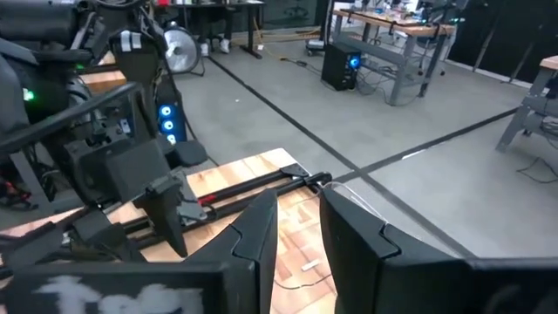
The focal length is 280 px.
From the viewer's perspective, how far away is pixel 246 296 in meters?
0.050

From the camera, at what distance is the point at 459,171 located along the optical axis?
2.289 meters

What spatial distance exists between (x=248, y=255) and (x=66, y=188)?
188.2 cm

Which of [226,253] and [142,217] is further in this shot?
[142,217]

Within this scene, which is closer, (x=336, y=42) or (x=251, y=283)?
(x=251, y=283)

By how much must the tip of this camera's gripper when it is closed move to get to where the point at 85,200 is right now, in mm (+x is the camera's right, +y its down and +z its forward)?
(-177, 21, 135)

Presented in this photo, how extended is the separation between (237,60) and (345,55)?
1746 mm

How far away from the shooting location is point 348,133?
106.61 inches

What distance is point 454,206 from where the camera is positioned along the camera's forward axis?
6.385 feet

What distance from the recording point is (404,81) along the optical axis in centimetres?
329.5

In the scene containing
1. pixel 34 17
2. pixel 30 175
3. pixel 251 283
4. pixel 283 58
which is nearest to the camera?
pixel 251 283

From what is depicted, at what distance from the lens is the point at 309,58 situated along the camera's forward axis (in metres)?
4.562

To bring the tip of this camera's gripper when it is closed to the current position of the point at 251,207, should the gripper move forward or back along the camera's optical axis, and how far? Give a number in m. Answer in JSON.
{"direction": "back", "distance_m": 0.021}

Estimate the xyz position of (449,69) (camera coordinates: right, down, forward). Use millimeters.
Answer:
(2786, -1379, 4554)

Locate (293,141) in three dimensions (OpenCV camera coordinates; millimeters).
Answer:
(141, -114, 2519)

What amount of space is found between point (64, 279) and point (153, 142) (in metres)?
0.219

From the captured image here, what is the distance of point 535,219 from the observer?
6.178 feet

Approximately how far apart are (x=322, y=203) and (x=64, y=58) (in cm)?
25.0

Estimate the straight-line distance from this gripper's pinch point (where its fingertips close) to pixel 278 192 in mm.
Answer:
625

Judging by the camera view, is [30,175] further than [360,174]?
No

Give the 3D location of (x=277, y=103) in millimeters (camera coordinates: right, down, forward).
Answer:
(3, -567, 3152)

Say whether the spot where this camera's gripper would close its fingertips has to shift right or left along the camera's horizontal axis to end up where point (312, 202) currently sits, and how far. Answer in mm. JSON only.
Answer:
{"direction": "right", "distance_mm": 79}

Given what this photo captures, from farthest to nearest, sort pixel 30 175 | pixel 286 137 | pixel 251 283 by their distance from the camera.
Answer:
1. pixel 286 137
2. pixel 30 175
3. pixel 251 283

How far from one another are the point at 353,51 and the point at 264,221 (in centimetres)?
359.2

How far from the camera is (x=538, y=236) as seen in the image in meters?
1.755

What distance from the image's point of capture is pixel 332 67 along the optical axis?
3569 mm

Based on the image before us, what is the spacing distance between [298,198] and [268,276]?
0.663 metres
